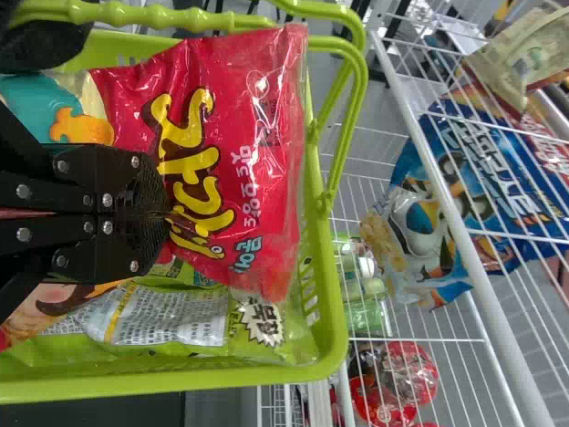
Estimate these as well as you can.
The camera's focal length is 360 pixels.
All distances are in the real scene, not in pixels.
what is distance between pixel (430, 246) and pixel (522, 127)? about 19.6 centimeters
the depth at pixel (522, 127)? about 46.1 centimeters
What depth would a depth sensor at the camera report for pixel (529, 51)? about 41.1 centimeters
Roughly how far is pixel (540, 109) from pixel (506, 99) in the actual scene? about 9.1 centimeters
